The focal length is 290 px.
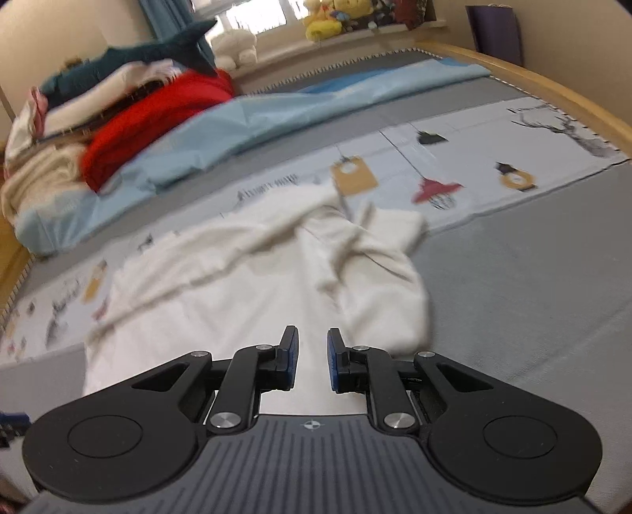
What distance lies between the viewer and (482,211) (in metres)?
0.326

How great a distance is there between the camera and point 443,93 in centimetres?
60.1

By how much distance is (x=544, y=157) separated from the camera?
1.139 feet

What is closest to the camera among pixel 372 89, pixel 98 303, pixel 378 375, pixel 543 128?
pixel 378 375

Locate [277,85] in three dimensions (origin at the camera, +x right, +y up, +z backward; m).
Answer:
(-0.149, 0.776, -1.109)

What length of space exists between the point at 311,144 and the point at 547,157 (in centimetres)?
46.9

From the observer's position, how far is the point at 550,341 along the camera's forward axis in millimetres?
197

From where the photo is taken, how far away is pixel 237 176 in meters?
0.609

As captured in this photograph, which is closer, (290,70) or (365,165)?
(365,165)

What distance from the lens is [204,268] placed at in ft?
1.412

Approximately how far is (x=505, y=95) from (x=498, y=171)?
0.366m

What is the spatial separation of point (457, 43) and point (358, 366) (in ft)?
4.699

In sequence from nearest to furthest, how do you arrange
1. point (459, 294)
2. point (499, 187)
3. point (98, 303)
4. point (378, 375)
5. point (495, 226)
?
1. point (378, 375)
2. point (459, 294)
3. point (495, 226)
4. point (499, 187)
5. point (98, 303)

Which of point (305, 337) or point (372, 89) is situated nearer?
point (305, 337)

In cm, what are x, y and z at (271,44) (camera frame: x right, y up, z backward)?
(-25.2, 139.2, -148.0)

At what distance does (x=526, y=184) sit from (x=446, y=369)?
388 millimetres

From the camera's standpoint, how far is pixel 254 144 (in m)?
0.686

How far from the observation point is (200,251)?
0.467 metres

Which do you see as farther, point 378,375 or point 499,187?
point 499,187

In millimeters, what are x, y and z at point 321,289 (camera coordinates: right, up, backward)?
(10, -24, -294)

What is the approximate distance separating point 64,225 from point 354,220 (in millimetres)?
1022

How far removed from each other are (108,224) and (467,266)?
0.938m

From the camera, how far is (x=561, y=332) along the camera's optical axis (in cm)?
19.7
